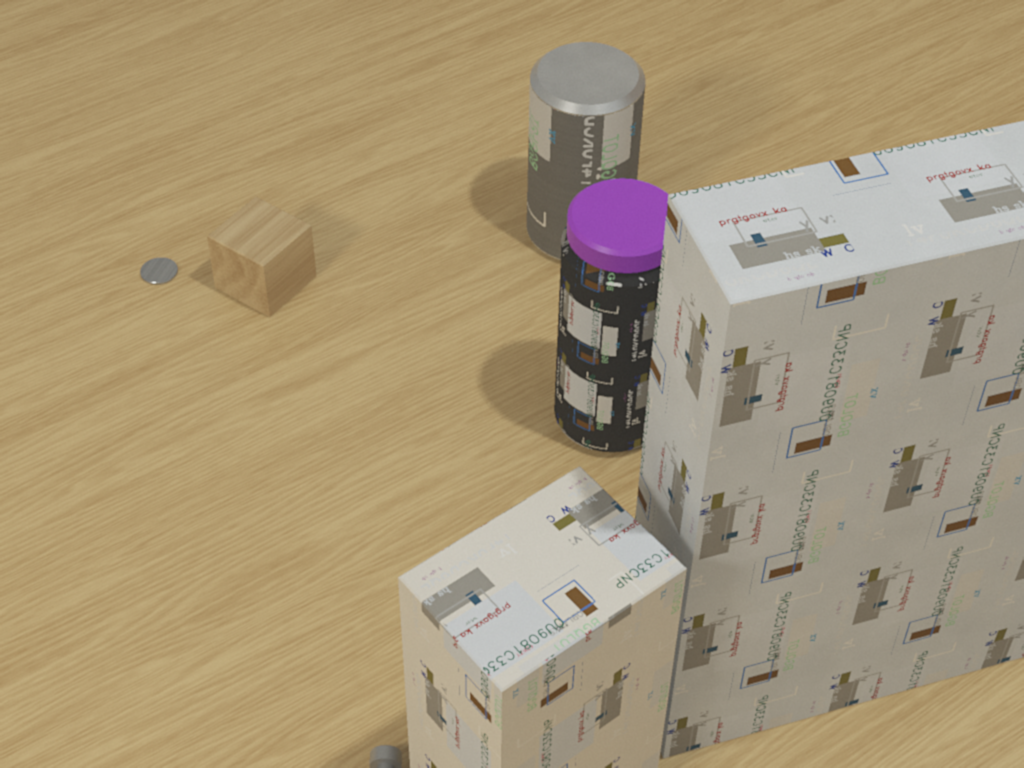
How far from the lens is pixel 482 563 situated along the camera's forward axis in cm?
68.4

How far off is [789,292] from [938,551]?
213mm

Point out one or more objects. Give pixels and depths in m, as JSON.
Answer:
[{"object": "jar", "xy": [608, 312], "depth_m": 0.865}, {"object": "can", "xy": [579, 131], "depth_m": 0.972}]

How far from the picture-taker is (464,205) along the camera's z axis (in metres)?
1.087

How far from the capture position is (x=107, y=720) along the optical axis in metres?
0.834

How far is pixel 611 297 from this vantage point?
0.856 metres

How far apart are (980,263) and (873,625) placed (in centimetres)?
22.9

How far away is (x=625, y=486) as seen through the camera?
93.5cm

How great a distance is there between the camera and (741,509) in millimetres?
690

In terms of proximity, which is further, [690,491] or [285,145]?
[285,145]

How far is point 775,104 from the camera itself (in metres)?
1.159

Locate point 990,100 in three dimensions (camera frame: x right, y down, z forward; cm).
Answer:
(32.3, -19.1, 116.4)

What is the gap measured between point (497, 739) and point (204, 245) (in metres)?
0.483

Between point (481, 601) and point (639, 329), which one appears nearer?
point (481, 601)

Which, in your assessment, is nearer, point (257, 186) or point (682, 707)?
point (682, 707)

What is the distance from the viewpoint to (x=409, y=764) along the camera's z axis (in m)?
0.820

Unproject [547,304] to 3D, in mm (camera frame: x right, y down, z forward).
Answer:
(21, -47, 1029)

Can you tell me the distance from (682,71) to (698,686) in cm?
53.3
